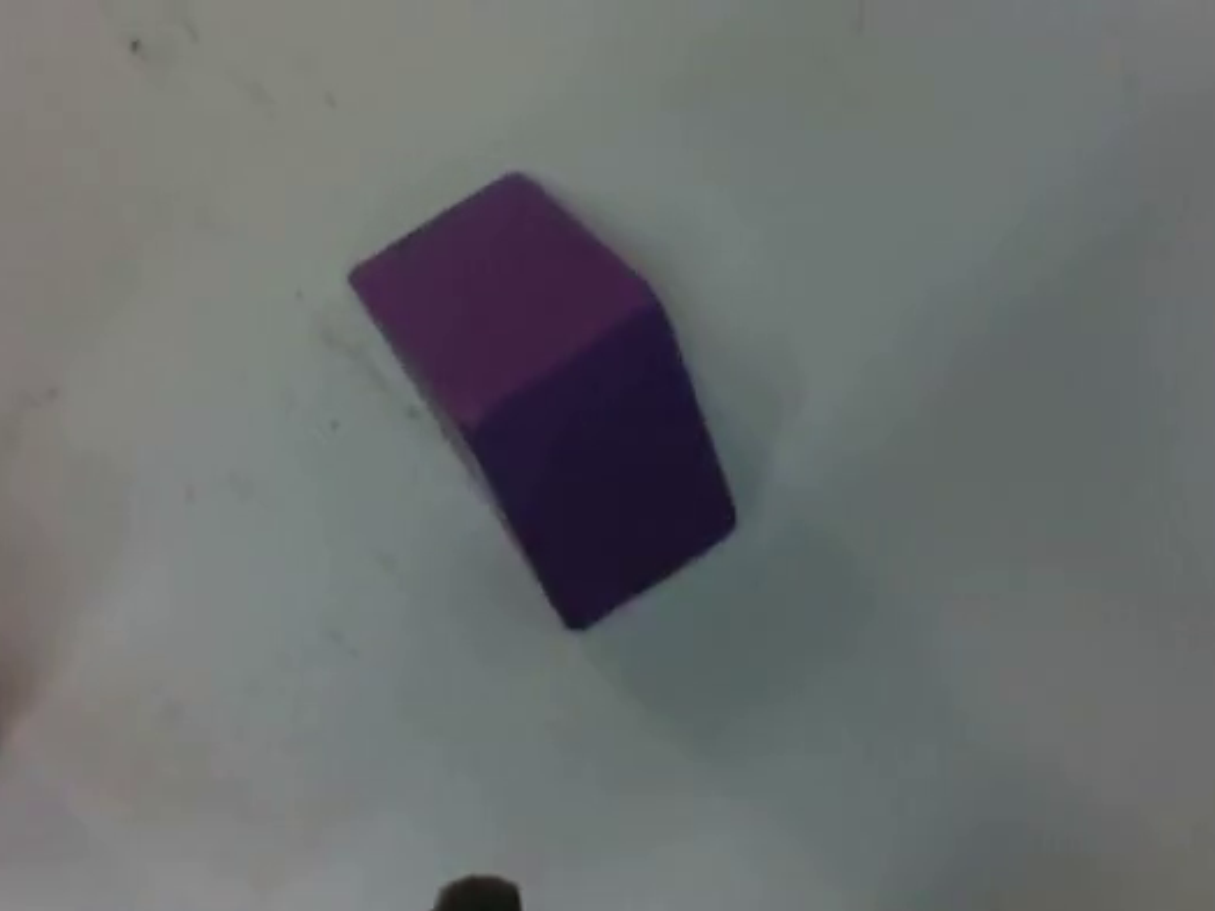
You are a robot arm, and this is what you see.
Does the purple block measure wider than 0.01m across? Yes
How long is the purple block from one end to the other? 0.059m
